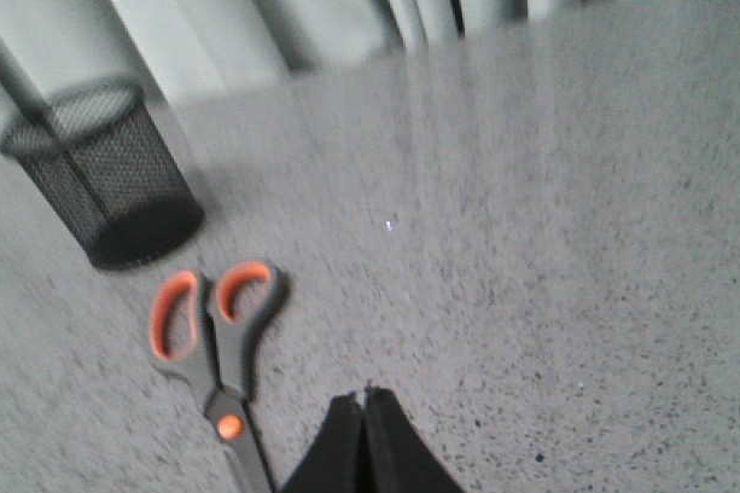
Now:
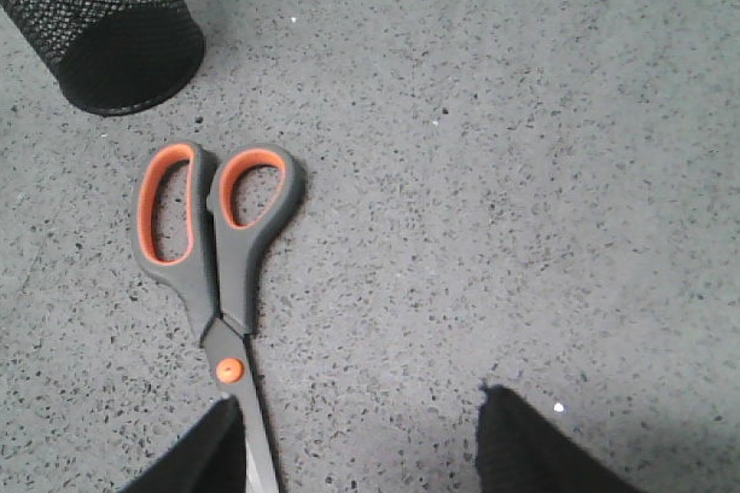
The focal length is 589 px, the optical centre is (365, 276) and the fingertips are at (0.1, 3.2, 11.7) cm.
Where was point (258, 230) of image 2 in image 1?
[250, 319]
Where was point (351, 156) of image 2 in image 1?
[324, 258]
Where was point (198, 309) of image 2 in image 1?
[201, 386]
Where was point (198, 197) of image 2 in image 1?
[200, 307]
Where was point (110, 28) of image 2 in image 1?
[127, 213]
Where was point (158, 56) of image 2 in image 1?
[165, 218]
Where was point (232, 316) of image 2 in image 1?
[231, 385]
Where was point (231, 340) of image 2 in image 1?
[231, 404]
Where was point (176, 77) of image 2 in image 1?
[180, 234]
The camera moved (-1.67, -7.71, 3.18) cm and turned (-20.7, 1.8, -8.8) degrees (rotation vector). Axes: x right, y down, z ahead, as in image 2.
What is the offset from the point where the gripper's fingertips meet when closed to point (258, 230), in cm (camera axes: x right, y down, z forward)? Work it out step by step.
Match in image 1: (250, 319)
Lens distortion: small
With the camera's turn undone = (250, 319) rotated by (20.7, -1.8, 8.8) degrees = (236, 81)
Parallax in y = 81 − 230 = -149 px
Pixels from centre = 81 − 276 = -195 px
Depth = (focal length × move down − pixels from centre × move ahead) / parallax = (589 × (-7.71) − (-195) × 3.18) / (-149) = (-4541.19 − (-620.1)) / (-149) = -3921.09 / (-149) = 26.3 cm
Right of the camera = (x − centre x) × depth / focal length = (258 − 365) × 26.3 / 589 = -4.8 cm
Down from the camera = (y − centre y) × depth / focal length = (230 − 276) × 26.3 / 589 = -2.1 cm
Offset = (right, down, depth) − fingertips = (-4.8, -2.1, 26.3) − (0.1, 3.2, 11.7) = (-4.9, -5.3, 14.6) cm
Would the fingertips close on that exact spot? no
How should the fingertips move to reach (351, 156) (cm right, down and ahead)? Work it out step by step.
Match in image 1: (324, 258)
Lens distortion: small
With the camera's turn undone = (324, 258) rotated by (20.7, -1.8, 8.8) degrees = (322, 25)
Parallax in y = 25 − 156 = -131 px
Pixels from centre = 25 − 276 = -251 px
Depth = (focal length × move down − pixels from centre × move ahead) / parallax = (589 × (-7.71) − (-251) × 3.18) / (-131) = (-4541.19 − (-798.18)) / (-131) = -3743.01 / (-131) = 28.6 cm
Right of the camera = (x − centre x) × depth / focal length = (351 − 365) × 28.6 / 589 = -0.7 cm
Down from the camera = (y − centre y) × depth / focal length = (156 − 276) × 28.6 / 589 = -5.8 cm
Offset = (right, down, depth) − fingertips = (-0.7, -5.8, 28.6) − (0.1, 3.2, 11.7) = (-0.8, -9.0, 16.9) cm
Would the fingertips close on that exact spot? no
